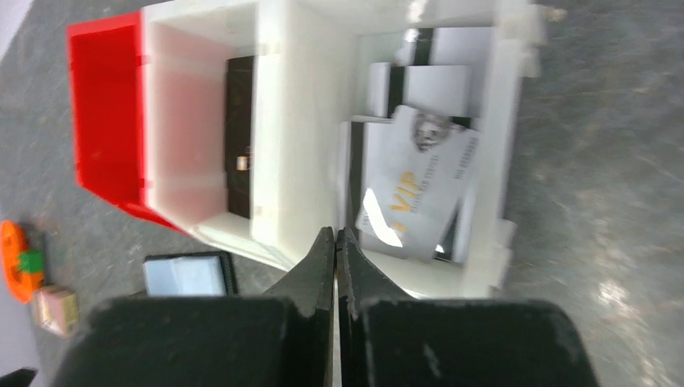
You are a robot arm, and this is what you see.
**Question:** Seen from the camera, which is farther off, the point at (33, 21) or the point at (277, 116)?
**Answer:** The point at (33, 21).

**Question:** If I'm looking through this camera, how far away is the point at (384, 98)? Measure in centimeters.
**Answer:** Approximately 21.6 cm.

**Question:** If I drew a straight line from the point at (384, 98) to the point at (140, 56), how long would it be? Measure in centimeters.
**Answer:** Approximately 17.5 cm.

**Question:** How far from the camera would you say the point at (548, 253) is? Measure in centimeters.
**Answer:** Approximately 19.4 cm.

